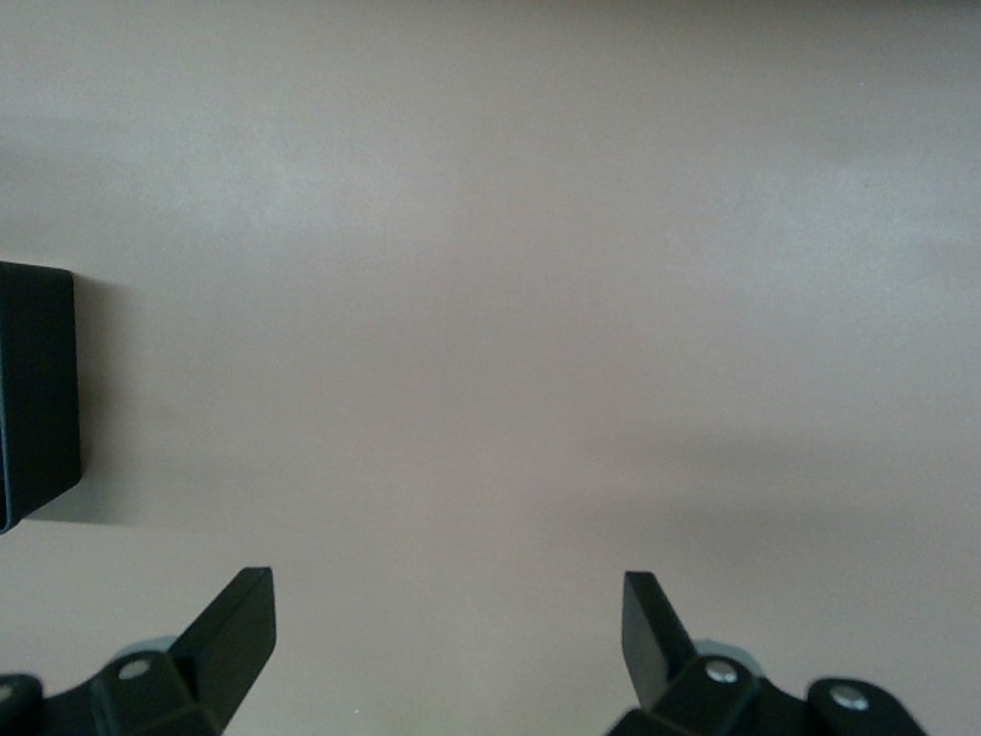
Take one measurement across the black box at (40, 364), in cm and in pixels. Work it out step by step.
Physical size: about 21.7 cm
Endpoints: (40, 267), (40, 505)
Size in the image = 505 - 267 = 238 px
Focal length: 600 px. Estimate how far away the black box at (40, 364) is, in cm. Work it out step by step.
Depth = focal length * physical size / size in the image = 600 * 21.7 / 238 = 54.7 cm
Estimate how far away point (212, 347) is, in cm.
58.6
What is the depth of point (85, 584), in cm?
62.2
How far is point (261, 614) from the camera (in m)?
0.145
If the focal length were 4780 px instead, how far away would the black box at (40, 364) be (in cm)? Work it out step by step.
Depth = focal length * physical size / size in the image = 4780 * 21.7 / 238 = 435.8 cm
